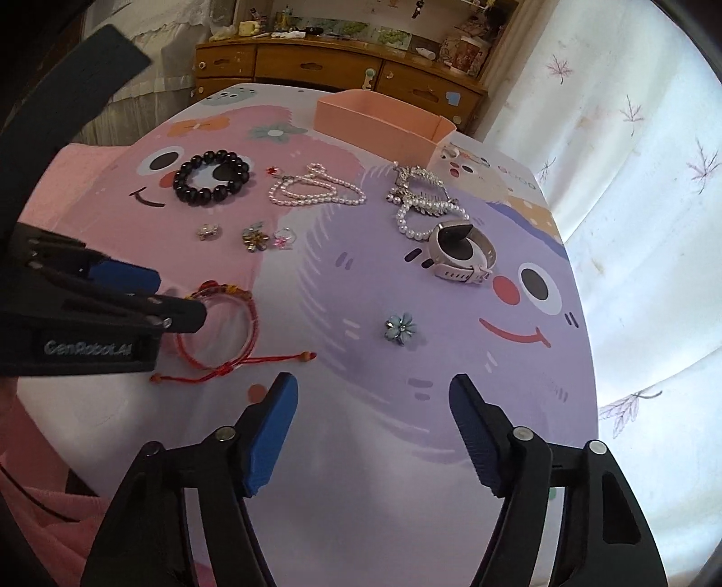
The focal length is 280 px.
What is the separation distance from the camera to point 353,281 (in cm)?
20.9

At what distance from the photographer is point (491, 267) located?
240mm

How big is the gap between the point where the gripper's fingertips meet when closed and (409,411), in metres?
0.055

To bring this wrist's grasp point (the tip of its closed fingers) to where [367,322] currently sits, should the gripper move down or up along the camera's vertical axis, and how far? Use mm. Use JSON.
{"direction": "up", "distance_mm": 28}

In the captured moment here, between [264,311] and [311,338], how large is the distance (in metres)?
0.038

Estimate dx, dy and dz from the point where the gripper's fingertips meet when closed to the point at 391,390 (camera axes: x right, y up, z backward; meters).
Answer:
(0.011, -0.015, -0.045)

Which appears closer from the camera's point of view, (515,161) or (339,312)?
(339,312)

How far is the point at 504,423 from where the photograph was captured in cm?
7.9

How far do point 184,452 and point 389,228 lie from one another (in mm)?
231

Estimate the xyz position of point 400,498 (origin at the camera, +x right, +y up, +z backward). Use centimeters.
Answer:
(1.7, -11.4, -14.0)

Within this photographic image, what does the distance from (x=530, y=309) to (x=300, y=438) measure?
0.234 metres

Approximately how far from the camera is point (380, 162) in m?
0.308

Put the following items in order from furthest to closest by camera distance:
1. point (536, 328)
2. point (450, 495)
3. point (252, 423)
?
point (536, 328) → point (450, 495) → point (252, 423)

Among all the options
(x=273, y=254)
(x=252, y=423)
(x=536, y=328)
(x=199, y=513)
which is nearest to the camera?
(x=252, y=423)

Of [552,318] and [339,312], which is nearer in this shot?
[339,312]

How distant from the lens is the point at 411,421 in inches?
6.58

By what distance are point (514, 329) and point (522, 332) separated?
0.011m

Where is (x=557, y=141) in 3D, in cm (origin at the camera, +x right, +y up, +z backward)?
(35.8, 32.5, -37.4)

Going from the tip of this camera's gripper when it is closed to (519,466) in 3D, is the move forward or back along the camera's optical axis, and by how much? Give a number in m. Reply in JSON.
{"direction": "back", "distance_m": 0.069}

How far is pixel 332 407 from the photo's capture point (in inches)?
6.31

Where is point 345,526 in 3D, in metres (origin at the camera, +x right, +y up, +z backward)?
(-0.015, -0.125, -0.125)

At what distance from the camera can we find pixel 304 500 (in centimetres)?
12.8

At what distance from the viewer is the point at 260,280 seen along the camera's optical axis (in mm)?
190

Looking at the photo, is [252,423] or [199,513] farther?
[199,513]

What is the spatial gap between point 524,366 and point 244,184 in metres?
0.313

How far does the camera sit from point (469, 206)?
30.6 cm

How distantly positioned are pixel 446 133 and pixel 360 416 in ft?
1.313
